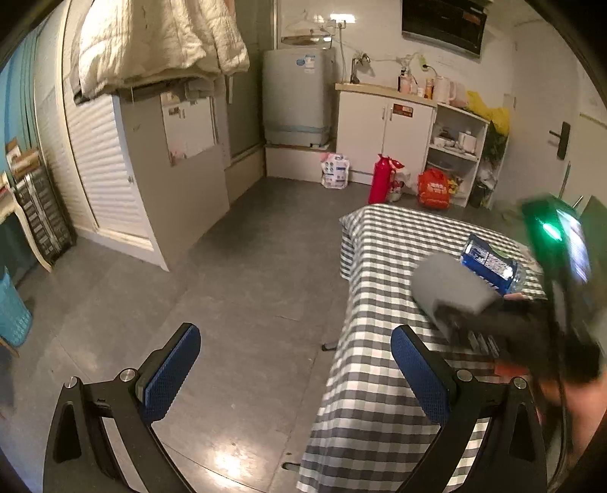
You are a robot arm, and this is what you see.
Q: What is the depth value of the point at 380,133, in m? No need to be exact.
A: 1.47 m
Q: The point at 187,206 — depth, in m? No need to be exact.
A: 1.05 m
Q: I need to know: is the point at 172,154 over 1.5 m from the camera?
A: Nope
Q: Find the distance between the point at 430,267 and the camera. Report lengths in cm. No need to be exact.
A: 23 cm
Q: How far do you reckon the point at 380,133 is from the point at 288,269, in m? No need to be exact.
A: 1.26 m
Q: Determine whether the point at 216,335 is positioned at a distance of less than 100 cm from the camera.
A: Yep
